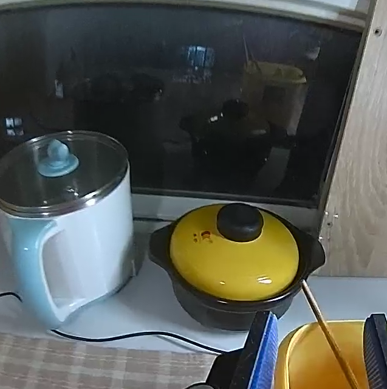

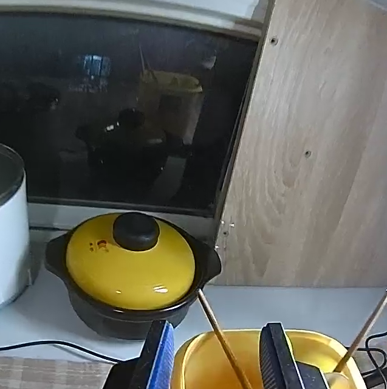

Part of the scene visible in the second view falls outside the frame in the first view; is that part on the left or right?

right

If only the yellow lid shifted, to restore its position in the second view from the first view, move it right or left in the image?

left

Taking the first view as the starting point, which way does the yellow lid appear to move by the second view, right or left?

left

